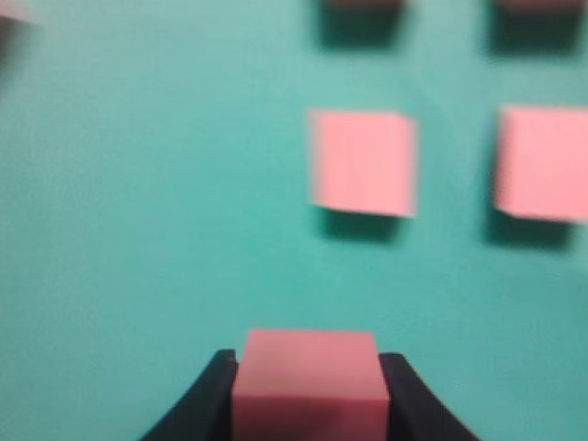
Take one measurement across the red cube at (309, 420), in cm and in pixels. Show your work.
Actual size ≈ 2.9 cm
Opposite edges: (232, 420), (387, 420)
Size in pixels = 387 − 232 = 155 px
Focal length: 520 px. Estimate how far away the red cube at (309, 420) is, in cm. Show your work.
Distance from the camera = focal length × actual size / size in pixels = 520 × 2.9 / 155 = 9.7 cm
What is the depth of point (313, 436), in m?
0.099
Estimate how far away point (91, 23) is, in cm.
20.0
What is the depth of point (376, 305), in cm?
20.7
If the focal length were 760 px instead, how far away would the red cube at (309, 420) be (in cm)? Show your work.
Distance from the camera = focal length × actual size / size in pixels = 760 × 2.9 / 155 = 14.2 cm
